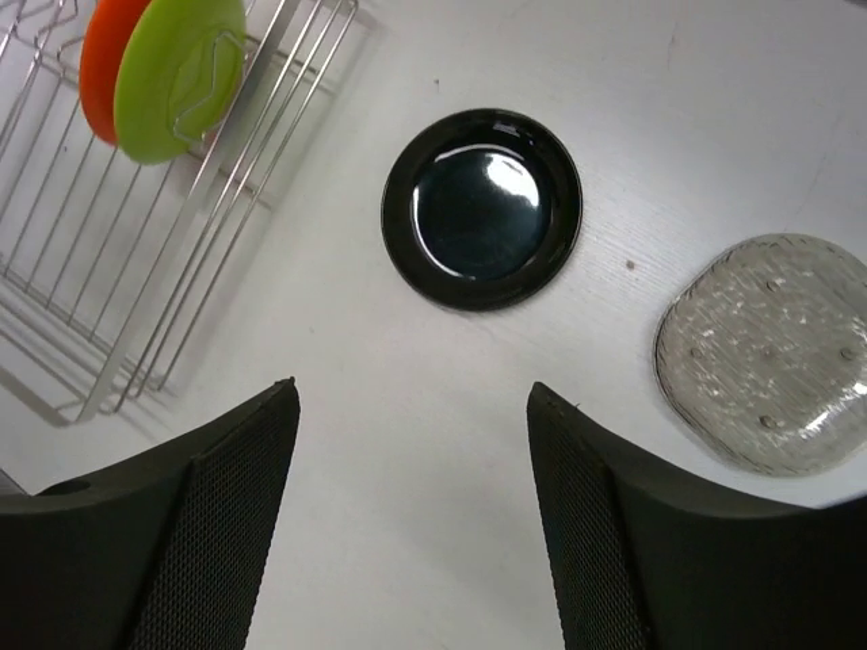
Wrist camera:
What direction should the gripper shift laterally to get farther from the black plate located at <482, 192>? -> left
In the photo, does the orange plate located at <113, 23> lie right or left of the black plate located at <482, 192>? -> left
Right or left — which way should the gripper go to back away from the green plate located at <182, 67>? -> right
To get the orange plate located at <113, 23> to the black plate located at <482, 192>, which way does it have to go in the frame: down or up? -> down
